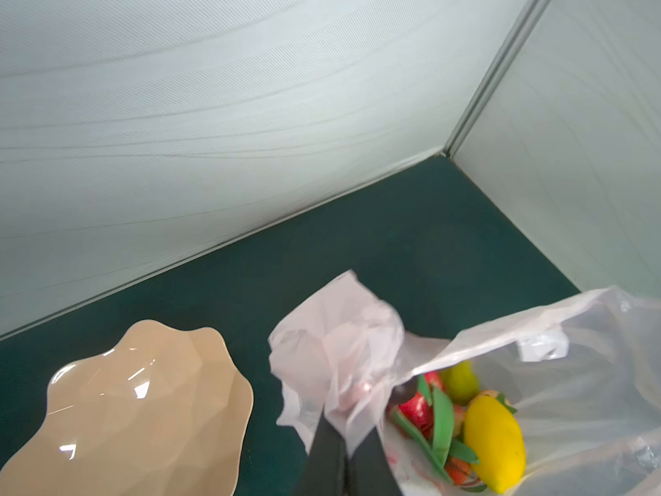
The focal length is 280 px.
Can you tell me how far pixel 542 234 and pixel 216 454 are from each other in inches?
30.54

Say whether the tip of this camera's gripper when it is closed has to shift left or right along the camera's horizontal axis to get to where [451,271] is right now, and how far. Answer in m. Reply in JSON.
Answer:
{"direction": "right", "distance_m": 0.253}

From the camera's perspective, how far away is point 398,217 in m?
0.63

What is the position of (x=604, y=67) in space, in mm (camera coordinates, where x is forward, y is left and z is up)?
(445, -471, 289)

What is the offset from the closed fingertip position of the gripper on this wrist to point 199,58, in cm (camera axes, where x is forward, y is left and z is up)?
(18.3, 13.3, 22.4)

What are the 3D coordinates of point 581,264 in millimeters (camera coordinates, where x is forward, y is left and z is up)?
(612, -580, -35)

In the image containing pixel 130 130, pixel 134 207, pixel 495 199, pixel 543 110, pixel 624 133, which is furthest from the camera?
pixel 495 199

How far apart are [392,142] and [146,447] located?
636 mm

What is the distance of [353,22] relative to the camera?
1.108 feet

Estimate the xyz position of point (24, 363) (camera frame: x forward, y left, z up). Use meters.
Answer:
(0.417, 0.428, -0.152)

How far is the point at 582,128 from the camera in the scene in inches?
19.81

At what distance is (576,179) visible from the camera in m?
0.55

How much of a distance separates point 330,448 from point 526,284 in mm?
673

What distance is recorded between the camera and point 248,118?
1.205 ft

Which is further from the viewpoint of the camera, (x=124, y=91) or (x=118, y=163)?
(x=118, y=163)

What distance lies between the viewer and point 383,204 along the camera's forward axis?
0.64m

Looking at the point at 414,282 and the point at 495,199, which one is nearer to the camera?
the point at 414,282

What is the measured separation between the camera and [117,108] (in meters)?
0.27

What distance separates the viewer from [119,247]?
1.387 feet

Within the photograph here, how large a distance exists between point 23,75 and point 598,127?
78.1cm

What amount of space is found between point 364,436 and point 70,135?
34.9 cm

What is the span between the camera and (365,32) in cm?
35.8

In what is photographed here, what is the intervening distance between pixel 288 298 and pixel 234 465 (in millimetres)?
232

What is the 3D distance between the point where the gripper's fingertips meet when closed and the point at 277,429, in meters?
0.38

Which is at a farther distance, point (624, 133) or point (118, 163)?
point (624, 133)

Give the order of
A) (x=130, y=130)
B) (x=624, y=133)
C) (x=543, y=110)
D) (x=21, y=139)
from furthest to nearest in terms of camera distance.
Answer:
(x=543, y=110) → (x=624, y=133) → (x=130, y=130) → (x=21, y=139)

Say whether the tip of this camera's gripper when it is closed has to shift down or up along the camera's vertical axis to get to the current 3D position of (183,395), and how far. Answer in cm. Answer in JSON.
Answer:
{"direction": "down", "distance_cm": 14.8}
